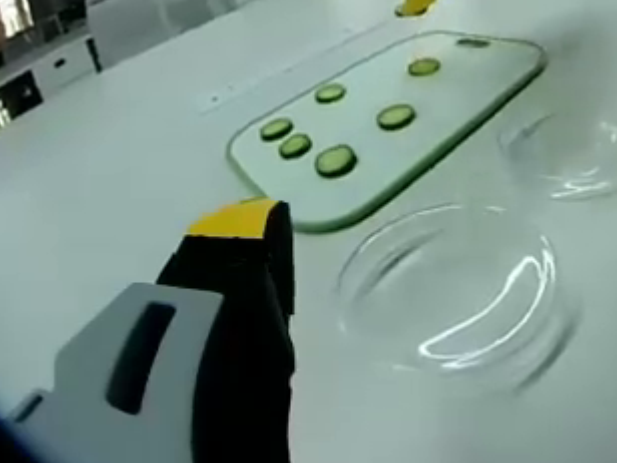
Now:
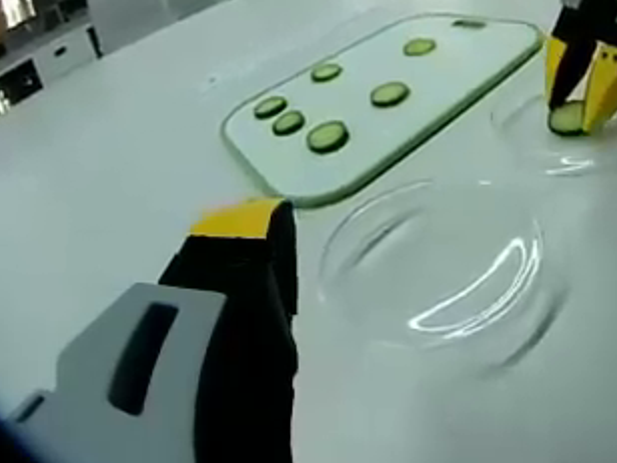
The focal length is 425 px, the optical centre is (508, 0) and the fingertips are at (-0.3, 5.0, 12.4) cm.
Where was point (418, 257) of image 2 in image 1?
[430, 283]
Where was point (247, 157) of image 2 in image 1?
[254, 180]
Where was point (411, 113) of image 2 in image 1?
[418, 136]
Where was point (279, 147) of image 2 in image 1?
[286, 170]
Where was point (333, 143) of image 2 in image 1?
[341, 167]
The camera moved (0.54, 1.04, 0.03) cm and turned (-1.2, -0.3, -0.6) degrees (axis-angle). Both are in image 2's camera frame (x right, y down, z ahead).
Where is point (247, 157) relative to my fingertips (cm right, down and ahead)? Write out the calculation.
Same point in image 1: (254, 180)
Lens distortion: too large to triangulate
Estimated depth ~ 26.8 cm
Right of the camera ~ -20.3 cm
Down from the camera ~ 12.2 cm
Offset = (right, down, depth) - fingertips = (-20.3, 12.2, 26.8) - (-0.3, 5.0, 12.4) = (-20.0, 7.2, 14.4) cm
Would the fingertips close on that exact spot? no
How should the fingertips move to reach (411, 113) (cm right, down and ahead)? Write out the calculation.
Same point in image 1: (418, 136)
Lens distortion: too large to triangulate
Estimated depth ~ 30.8 cm
Right of the camera ~ -7.4 cm
Down from the camera ~ 8.6 cm
Offset = (right, down, depth) - fingertips = (-7.4, 8.6, 30.8) - (-0.3, 5.0, 12.4) = (-7.1, 3.6, 18.4) cm
Would the fingertips close on that exact spot? no
